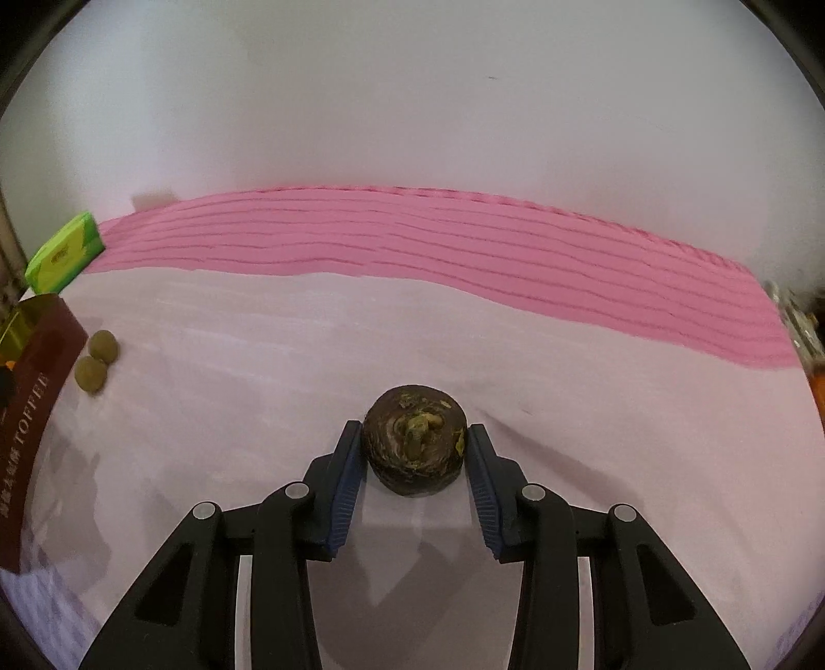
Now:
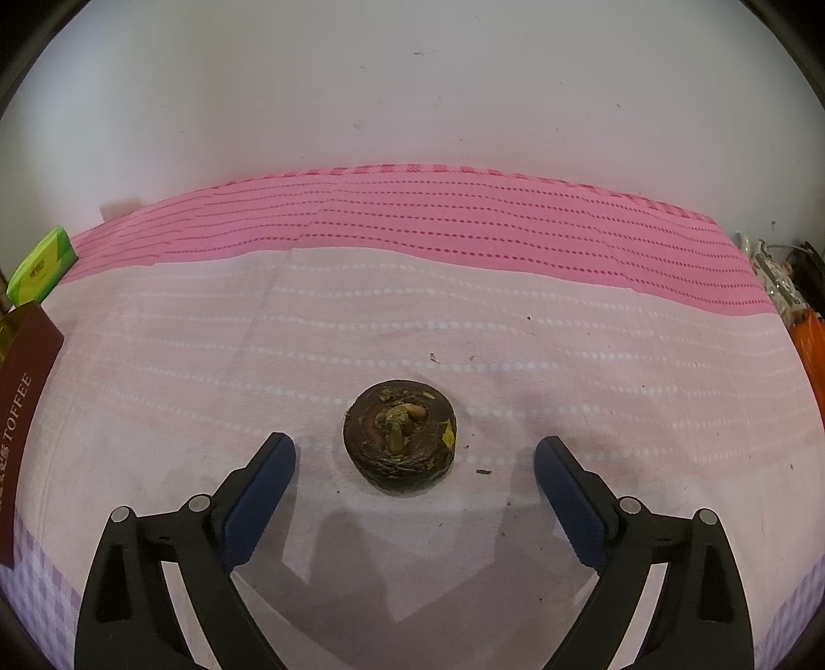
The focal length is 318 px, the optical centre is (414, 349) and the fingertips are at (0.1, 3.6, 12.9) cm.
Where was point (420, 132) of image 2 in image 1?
[486, 160]
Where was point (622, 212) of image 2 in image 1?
[672, 262]
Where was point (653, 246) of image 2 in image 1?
[698, 298]
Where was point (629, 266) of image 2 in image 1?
[677, 318]
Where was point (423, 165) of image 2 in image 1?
[486, 194]
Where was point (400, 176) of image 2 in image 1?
[465, 205]
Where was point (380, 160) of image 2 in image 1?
[441, 183]
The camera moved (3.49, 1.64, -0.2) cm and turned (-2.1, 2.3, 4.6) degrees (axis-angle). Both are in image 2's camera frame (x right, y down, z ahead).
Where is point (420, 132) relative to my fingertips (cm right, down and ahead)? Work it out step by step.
In image 1: (486, 160)
Lens distortion: too large to triangulate
Estimated depth ≈ 24.9 cm
Right of the camera ≈ 0.5 cm
Down from the camera ≈ -20.5 cm
From the fingertips = (right, down, depth) − fingertips = (0.5, -20.5, 24.9) − (0.1, 3.6, 12.9) = (0.4, -24.1, 12.0) cm
Between the fingers? no
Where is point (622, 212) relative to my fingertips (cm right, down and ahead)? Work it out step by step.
In image 1: (672, 262)
Lens distortion: too large to triangulate
Estimated depth ≈ 22.8 cm
Right of the camera ≈ 19.2 cm
Down from the camera ≈ -12.7 cm
From the fingertips = (right, down, depth) − fingertips = (19.2, -12.7, 22.8) − (0.1, 3.6, 12.9) = (19.1, -16.3, 9.9) cm
Between the fingers? no
